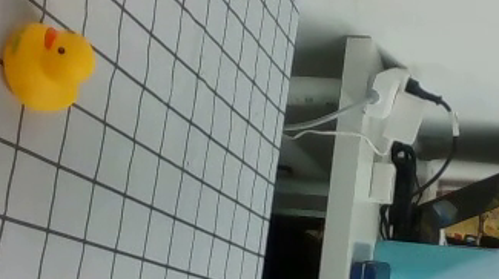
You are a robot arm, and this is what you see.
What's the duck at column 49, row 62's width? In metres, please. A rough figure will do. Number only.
0.04
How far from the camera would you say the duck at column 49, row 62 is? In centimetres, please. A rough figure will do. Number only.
47
